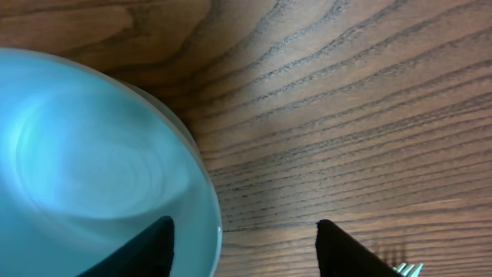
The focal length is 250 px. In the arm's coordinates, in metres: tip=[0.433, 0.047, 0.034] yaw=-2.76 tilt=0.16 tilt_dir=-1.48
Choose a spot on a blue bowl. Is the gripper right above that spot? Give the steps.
Blue bowl: pixel (103, 171)
Where the gripper would land: (241, 178)
Error right in the image: about -0.071 m
Error up in the image: about 0.006 m
Image right, in the arm's axes = (cos(yaw), sin(yaw)) = (cos(-2.76), sin(-2.76)) = (-0.928, -0.372)
Image up, in the arm's axes = (-sin(yaw), cos(yaw)) = (0.372, -0.928)
Move = error right * image right + error up * image up = -0.071 * (-0.928, -0.372) + 0.006 * (0.372, -0.928) = (0.068, 0.021) m
Target = tip + move = (0.433, 0.047) + (0.068, 0.021) = (0.501, 0.068) m
Length of the move = sqrt(0.068^2 + 0.021^2) = 0.071 m
Lined up (within 0.02 m)? 0.071 >= 0.02, so no
